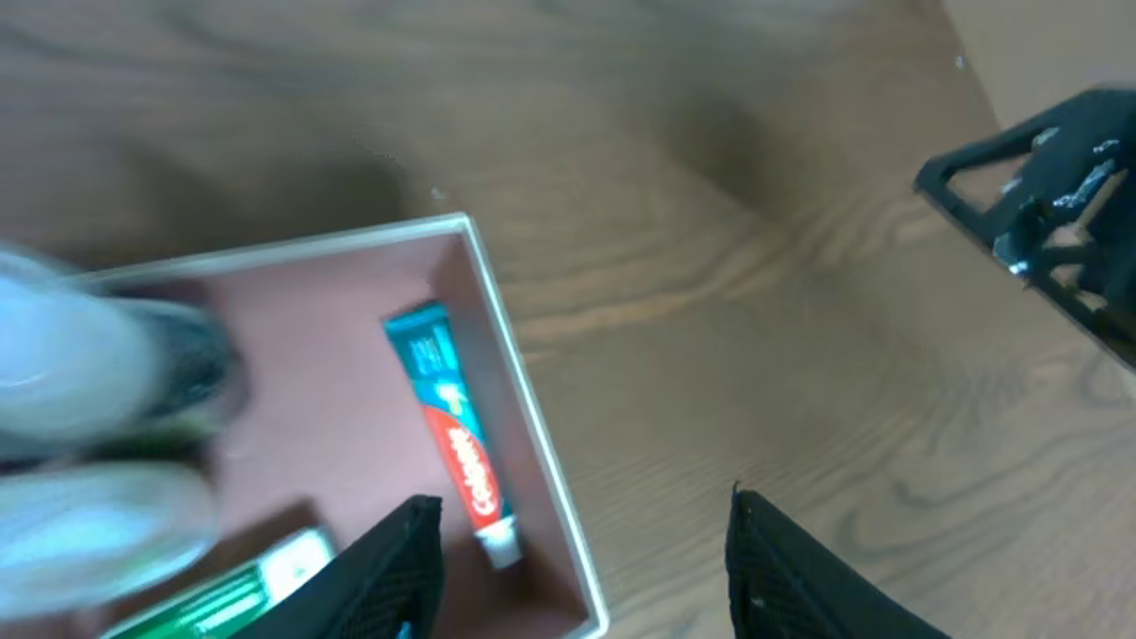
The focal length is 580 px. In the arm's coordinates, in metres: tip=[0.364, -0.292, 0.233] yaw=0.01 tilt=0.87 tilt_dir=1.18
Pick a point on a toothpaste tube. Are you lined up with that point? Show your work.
Toothpaste tube: at (419, 336)
Where the gripper would land if it went straight down: (378, 514)
Offset right in the image ~ 0.010 m
Offset up in the image ~ 0.093 m
Image right, in the arm's axes = (cos(yaw), sin(yaw)) = (cos(0.01), sin(0.01)) = (1.000, 0.010)
Image up, in the arm's axes = (-sin(yaw), cos(yaw)) = (-0.010, 1.000)
Move = offset right * image right + offset up * image up = 0.010 * (1.000, 0.010) + 0.093 * (-0.010, 1.000) = (0.009, 0.093) m
New position = tip + move = (0.364, -0.292) + (0.009, 0.093) = (0.373, -0.199) m
Distance to move = sqrt(0.009**2 + 0.093**2) = 0.093 m
Lined up (within 0.02 m)? 0.093 >= 0.02, so no
